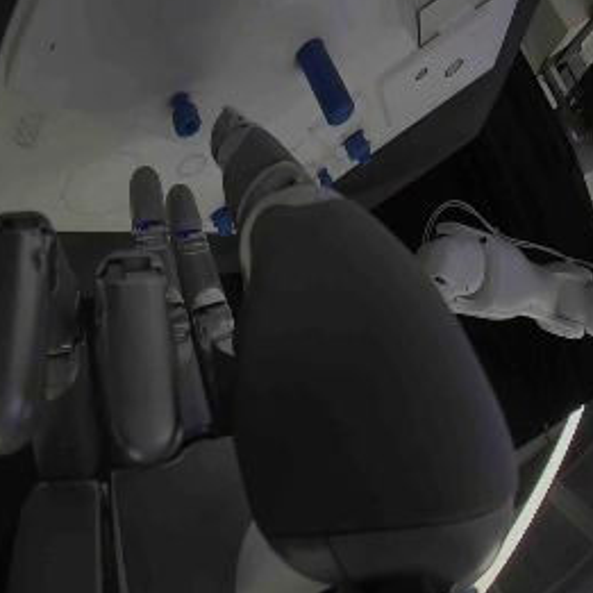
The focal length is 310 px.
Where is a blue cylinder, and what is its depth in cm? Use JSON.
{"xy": [326, 82], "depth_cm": 14.6}
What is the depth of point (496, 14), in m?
0.20
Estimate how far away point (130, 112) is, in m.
0.13
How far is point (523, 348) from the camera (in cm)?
100.3
